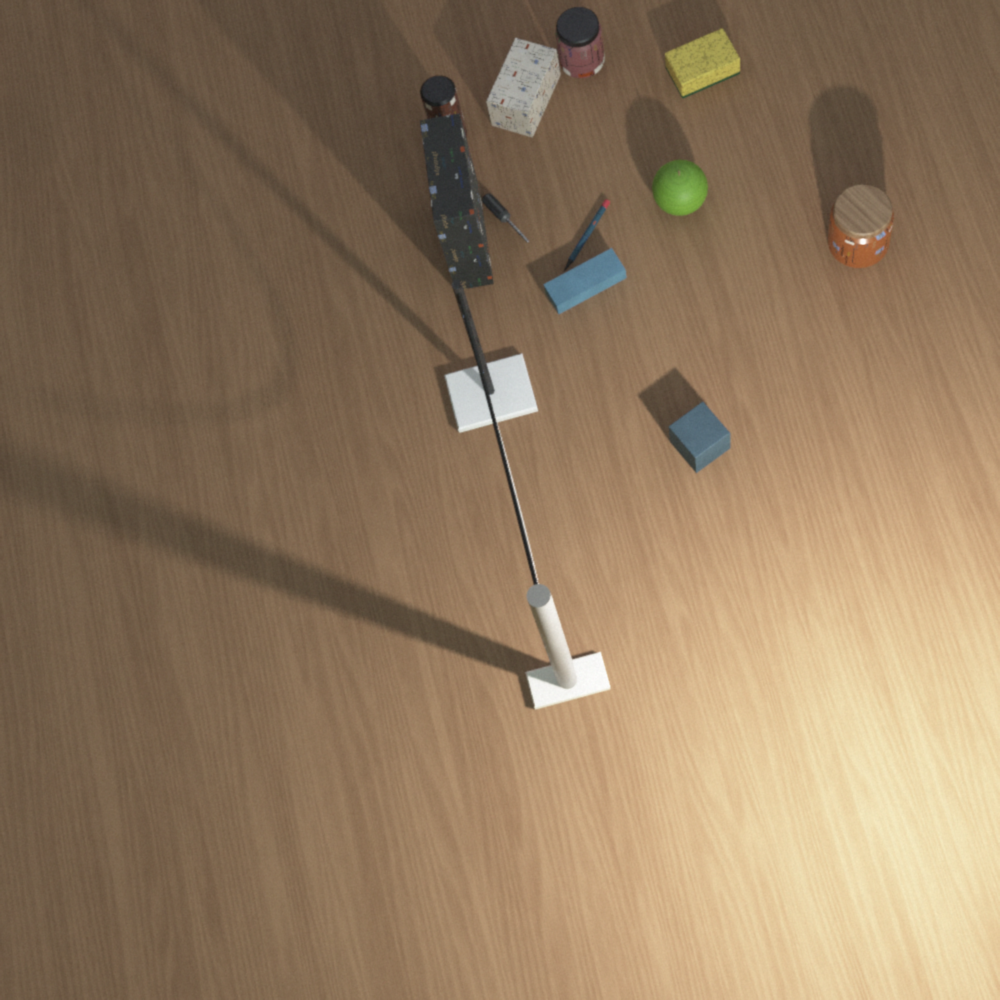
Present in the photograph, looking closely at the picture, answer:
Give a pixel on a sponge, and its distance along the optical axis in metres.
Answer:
(702,63), 2.770 metres

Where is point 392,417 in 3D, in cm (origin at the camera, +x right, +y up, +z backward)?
(-15.7, 12.0, -267.7)

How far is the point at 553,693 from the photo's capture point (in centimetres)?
249.2

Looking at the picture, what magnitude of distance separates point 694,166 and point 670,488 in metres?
0.48

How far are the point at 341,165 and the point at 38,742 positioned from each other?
0.98 metres

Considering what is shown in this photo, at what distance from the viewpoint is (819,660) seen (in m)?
2.48

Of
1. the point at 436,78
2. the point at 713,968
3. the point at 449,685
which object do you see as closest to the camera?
the point at 713,968

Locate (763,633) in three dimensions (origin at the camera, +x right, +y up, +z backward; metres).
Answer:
(0.359, -0.182, -2.500)

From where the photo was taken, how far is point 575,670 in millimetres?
2499

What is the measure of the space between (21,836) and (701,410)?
1.11 meters

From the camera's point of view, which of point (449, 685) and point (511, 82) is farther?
point (511, 82)

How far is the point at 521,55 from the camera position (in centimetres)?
277.8

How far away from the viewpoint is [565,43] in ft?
9.04

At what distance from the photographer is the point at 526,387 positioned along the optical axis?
2651 mm

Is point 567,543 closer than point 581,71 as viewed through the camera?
Yes

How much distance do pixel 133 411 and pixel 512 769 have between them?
0.79 meters

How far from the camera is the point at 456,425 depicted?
2.66 meters

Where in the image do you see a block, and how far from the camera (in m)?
(585,281), 2.683 m

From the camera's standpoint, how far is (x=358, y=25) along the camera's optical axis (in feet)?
9.57
